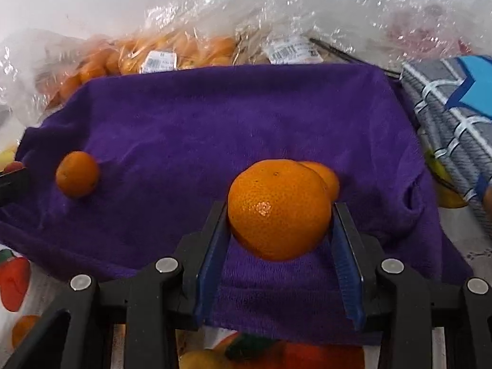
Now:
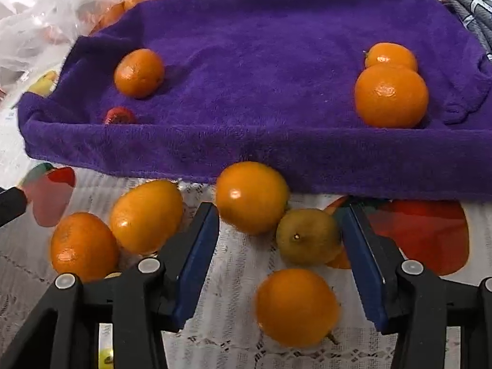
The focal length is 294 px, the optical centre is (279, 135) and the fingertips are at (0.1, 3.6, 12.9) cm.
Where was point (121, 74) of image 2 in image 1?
[60, 177]
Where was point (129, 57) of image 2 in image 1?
[66, 160]
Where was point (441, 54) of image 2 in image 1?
[377, 159]
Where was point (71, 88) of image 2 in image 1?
[22, 183]
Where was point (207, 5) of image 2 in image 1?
[149, 89]
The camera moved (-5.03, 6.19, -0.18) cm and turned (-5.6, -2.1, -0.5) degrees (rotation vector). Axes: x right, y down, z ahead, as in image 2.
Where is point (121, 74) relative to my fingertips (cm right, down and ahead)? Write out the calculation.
In image 1: (60, 177)
Lens distortion: too large to triangulate
Depth: about 20.2 cm
Right of the camera: about -12.4 cm
Down from the camera: about -4.8 cm
From the fingertips = (right, down, depth) - fingertips = (-12.4, -4.8, 20.2) - (0.1, 3.6, 12.9) = (-12.5, -8.4, 7.3) cm
Would closing now pinch that exact spot? no
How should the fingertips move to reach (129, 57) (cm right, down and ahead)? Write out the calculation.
In image 1: (66, 160)
Lens distortion: too large to triangulate
Depth: about 20.6 cm
Right of the camera: about -12.0 cm
Down from the camera: about -6.3 cm
From the fingertips = (right, down, depth) - fingertips = (-12.0, -6.3, 20.6) - (0.1, 3.6, 12.9) = (-12.1, -9.9, 7.7) cm
Would closing now pinch that exact spot? no
